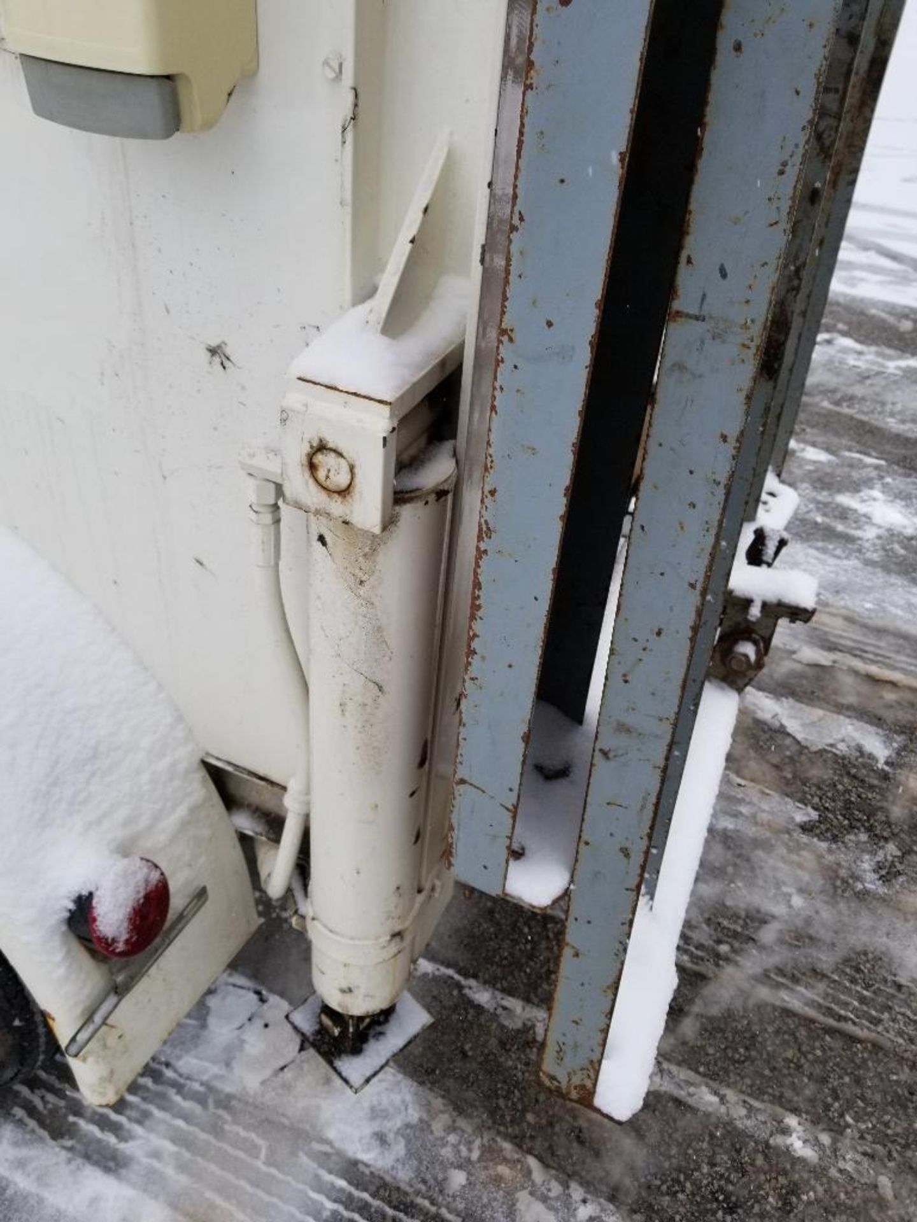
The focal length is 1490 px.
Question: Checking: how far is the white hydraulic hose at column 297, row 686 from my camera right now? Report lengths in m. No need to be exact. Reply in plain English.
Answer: Its depth is about 1.6m.

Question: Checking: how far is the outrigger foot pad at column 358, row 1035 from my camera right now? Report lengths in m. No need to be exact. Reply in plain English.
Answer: Its depth is about 1.9m.

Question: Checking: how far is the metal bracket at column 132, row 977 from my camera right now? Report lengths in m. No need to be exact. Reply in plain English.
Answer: Its depth is about 1.7m.

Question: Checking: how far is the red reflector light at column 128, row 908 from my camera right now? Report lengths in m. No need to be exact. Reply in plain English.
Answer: Its depth is about 1.6m.

